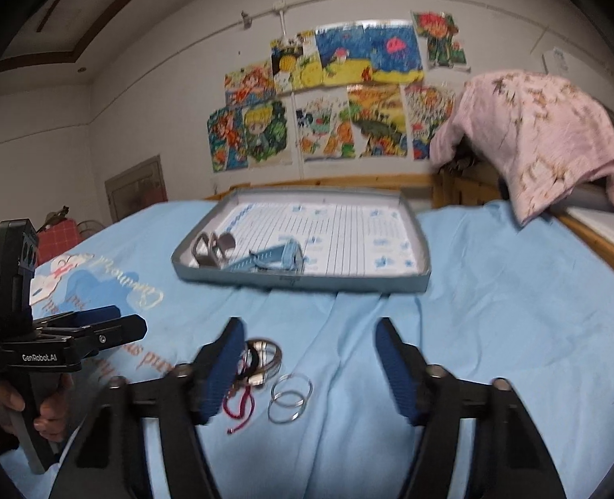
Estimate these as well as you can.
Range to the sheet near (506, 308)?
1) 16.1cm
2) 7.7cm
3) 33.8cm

1) 16.1cm

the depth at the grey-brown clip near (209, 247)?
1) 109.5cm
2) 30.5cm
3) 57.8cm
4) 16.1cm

2) 30.5cm

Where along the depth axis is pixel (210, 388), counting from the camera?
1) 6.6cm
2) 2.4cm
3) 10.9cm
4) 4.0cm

1) 6.6cm

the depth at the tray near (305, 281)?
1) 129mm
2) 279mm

2) 279mm

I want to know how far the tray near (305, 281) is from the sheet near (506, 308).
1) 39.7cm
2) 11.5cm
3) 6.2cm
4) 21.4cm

4) 21.4cm

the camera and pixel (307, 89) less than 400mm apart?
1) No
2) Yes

1) No

